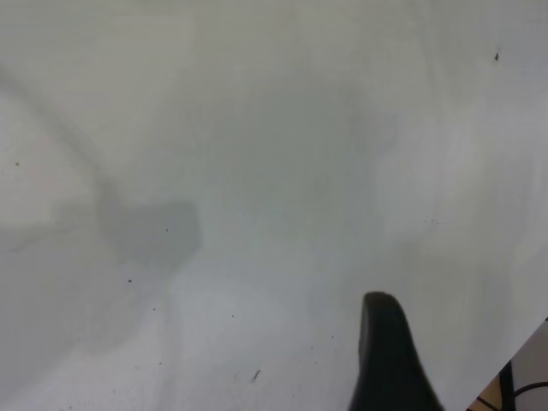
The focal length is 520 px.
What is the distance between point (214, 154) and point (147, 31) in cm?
5.4

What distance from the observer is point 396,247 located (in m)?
0.311

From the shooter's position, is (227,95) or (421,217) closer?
(227,95)

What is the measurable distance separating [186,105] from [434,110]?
16.7cm

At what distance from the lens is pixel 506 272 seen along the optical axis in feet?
1.327

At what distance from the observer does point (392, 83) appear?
0.927ft

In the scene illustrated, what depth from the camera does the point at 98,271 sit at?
195 millimetres

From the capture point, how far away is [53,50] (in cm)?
17.2

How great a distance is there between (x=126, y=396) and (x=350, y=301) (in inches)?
5.16

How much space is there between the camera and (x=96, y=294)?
0.643 ft

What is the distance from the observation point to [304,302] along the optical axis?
0.268 m

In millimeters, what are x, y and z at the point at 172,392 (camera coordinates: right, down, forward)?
(-46, 77, 225)

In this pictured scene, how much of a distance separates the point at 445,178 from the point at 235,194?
16.2 cm

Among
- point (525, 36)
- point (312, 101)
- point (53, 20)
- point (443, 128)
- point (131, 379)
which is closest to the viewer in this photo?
point (53, 20)

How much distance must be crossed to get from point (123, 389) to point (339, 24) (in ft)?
0.615

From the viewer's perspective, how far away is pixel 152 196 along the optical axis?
8.01 inches

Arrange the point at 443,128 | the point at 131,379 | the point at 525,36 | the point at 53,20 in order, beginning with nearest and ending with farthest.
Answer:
the point at 53,20 → the point at 131,379 → the point at 443,128 → the point at 525,36

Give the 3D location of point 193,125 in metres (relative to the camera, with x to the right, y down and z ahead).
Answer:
(-0.034, -0.035, 0.210)

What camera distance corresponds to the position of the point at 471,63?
0.328 meters

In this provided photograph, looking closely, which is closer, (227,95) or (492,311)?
(227,95)

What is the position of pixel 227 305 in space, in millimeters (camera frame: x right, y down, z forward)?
(-24, 42, 236)

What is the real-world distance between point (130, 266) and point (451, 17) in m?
0.231
